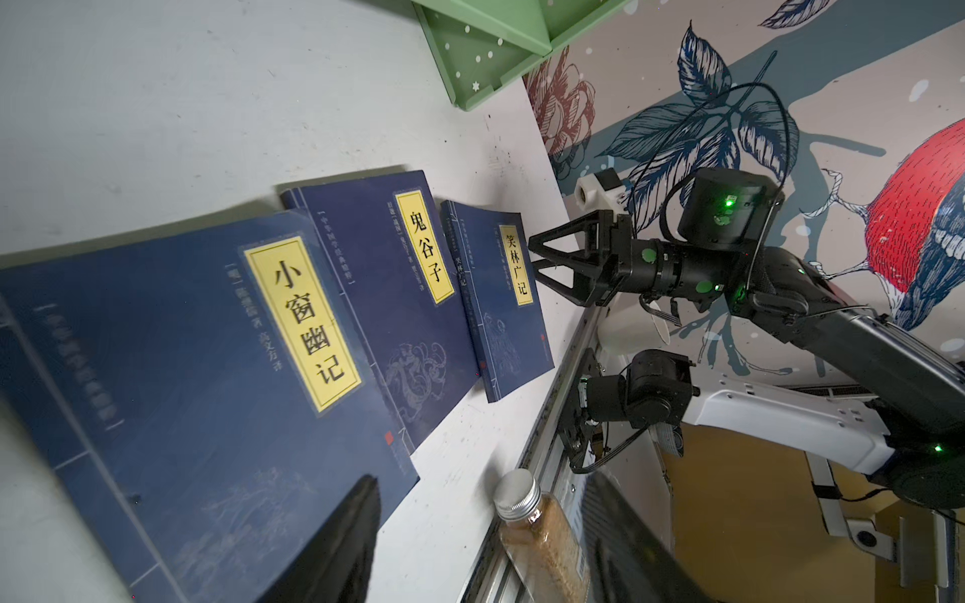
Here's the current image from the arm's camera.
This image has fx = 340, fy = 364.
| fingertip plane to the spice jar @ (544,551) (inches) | 4.1 |
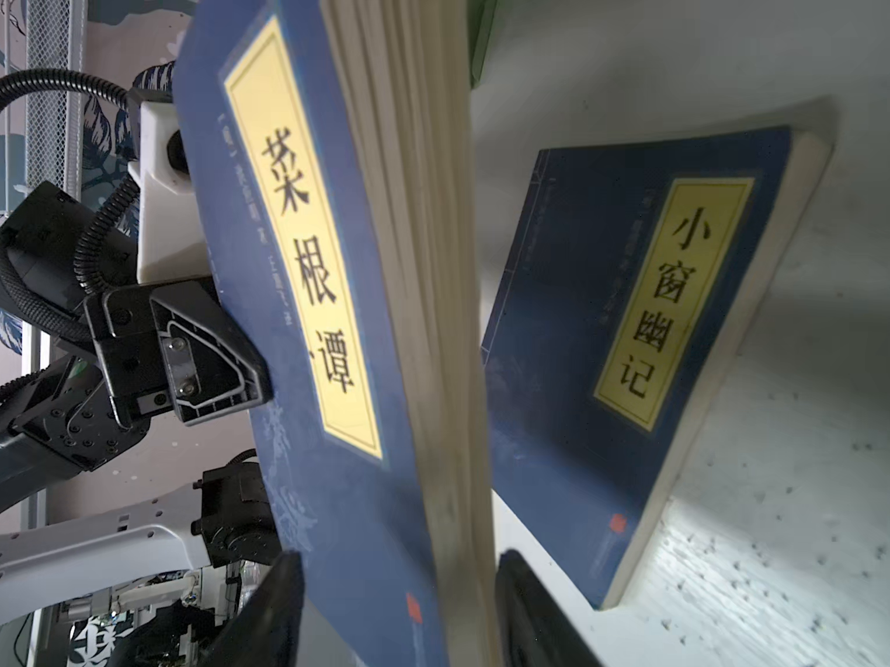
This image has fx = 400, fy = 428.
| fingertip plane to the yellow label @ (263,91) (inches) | 1.8 |
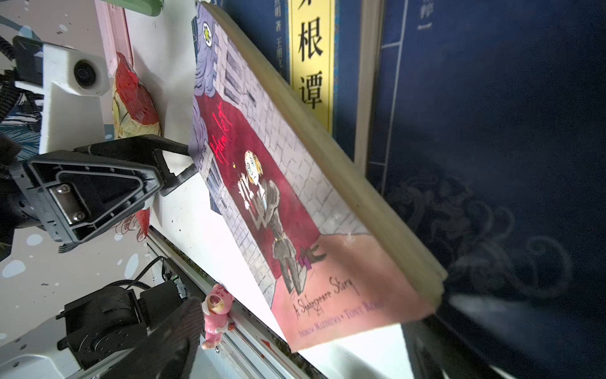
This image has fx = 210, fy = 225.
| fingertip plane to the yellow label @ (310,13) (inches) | 2.6 |
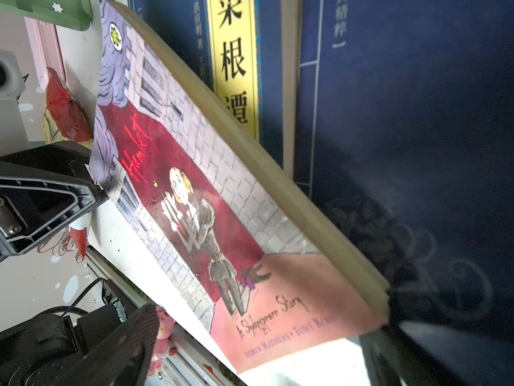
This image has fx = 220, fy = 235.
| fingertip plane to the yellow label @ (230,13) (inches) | 2.4 |
